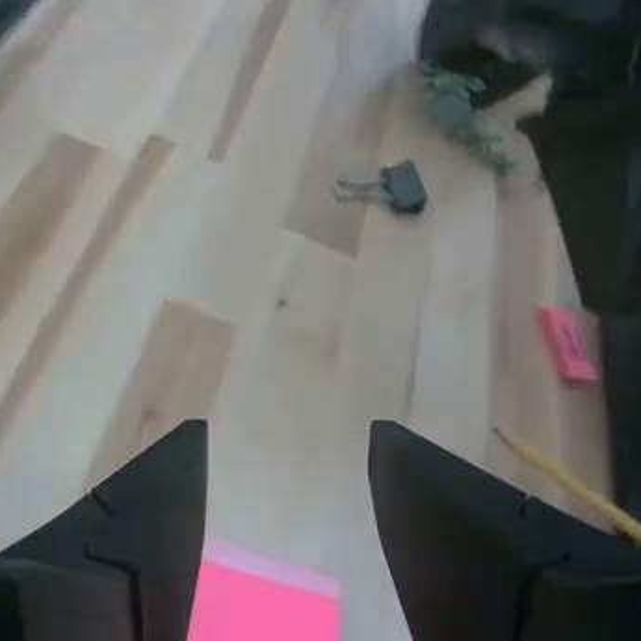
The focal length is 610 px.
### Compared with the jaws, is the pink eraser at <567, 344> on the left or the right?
right

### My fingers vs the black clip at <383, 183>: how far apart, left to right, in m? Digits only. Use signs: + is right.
0.083

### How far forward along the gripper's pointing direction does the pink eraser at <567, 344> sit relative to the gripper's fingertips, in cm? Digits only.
23.2

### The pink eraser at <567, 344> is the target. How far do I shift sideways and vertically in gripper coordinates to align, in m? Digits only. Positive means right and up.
[0.184, -0.071]

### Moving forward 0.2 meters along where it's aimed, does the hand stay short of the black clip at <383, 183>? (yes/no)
yes

